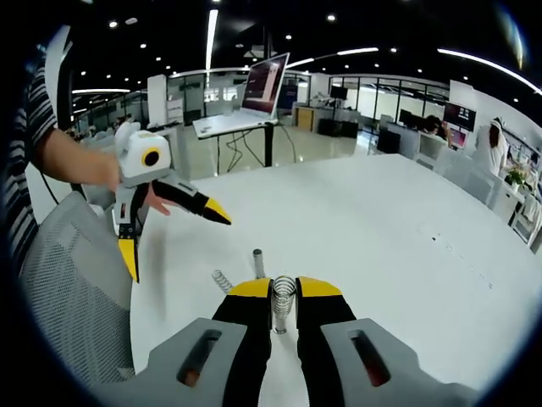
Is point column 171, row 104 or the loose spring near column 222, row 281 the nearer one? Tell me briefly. That would be the loose spring near column 222, row 281.
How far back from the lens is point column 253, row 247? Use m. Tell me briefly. 0.30 m from the camera.
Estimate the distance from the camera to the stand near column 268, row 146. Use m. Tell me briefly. Close to 0.84 m.
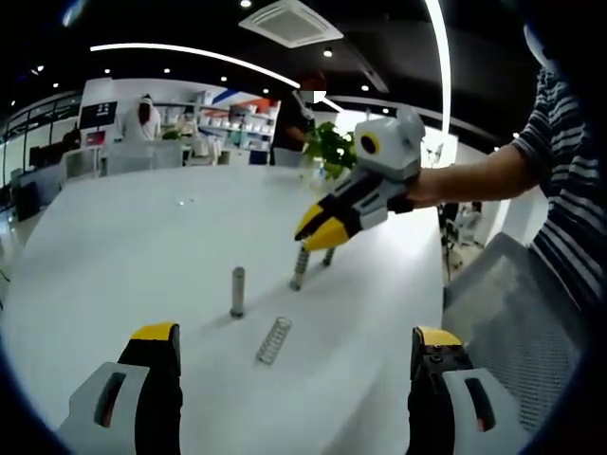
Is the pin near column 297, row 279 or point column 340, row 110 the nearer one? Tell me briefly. That would be the pin near column 297, row 279.
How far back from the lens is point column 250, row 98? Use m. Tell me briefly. 4.13 m from the camera.
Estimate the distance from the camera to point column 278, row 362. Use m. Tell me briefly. Close to 0.15 m.
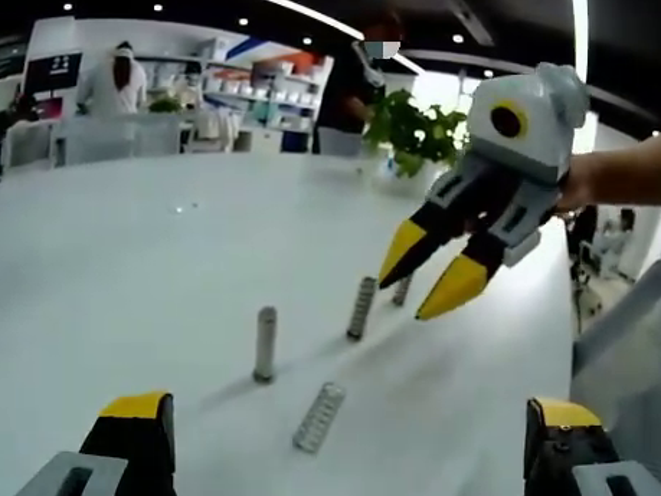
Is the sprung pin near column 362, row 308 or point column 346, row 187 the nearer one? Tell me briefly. That would be the sprung pin near column 362, row 308.
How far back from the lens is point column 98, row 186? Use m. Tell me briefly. 0.53 m from the camera.
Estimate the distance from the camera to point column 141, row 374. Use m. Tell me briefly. Close to 0.17 m.
